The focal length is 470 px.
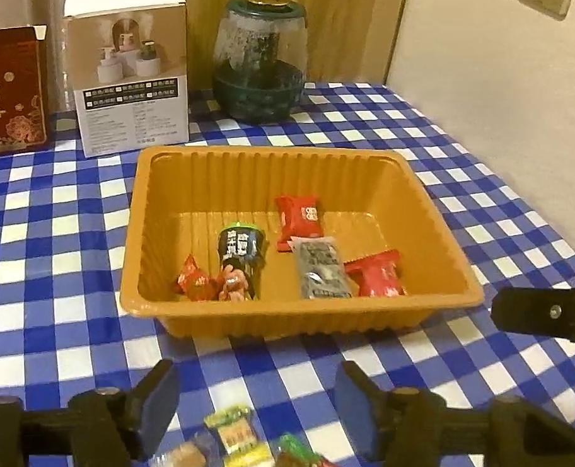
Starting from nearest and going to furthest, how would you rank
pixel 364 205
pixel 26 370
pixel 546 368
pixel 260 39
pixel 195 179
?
pixel 26 370 < pixel 546 368 < pixel 195 179 < pixel 364 205 < pixel 260 39

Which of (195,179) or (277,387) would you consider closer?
(277,387)

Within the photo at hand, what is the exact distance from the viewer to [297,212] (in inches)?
17.77

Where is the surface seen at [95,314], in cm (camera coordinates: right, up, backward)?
(-15.8, -6.6, -36.2)

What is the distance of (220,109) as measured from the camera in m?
0.65

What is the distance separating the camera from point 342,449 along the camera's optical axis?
11.84 inches

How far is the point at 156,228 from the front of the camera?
1.288 feet

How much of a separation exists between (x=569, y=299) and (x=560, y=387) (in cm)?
28.2

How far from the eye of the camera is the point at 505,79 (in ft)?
1.90

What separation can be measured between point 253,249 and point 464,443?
13.29 inches

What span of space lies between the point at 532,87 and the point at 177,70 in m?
0.45

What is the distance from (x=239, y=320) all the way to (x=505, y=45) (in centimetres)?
51.9

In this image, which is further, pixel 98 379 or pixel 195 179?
pixel 195 179

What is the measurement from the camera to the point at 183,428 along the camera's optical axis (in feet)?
0.98

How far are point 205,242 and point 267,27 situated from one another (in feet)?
0.93

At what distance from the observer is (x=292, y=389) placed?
335 mm

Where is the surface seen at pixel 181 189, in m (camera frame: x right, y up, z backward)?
(-0.104, 0.044, -0.457)

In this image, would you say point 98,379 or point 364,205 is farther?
point 364,205

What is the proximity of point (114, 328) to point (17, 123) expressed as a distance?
310 mm

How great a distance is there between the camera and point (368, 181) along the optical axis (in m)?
0.49

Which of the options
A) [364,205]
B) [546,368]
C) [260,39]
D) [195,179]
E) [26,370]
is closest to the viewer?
[26,370]

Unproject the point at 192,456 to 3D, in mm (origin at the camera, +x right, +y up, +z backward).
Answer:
(-60, -144, -275)

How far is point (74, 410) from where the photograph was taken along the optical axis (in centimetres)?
8.7
